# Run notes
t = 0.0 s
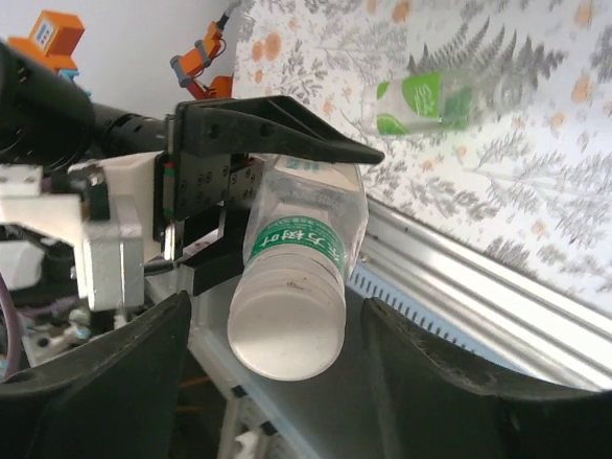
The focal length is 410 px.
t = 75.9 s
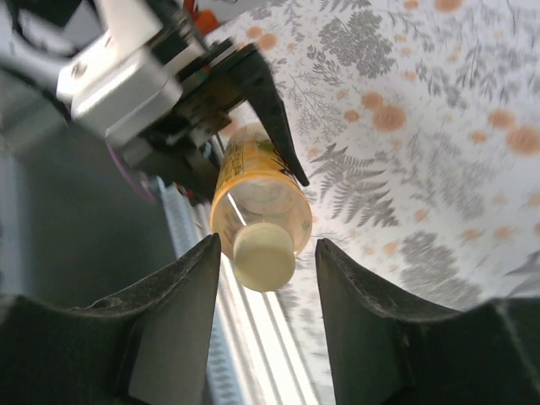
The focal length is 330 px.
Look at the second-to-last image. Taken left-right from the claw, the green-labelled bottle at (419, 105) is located 134mm to the right.
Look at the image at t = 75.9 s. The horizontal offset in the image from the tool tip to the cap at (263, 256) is 2mm to the left.
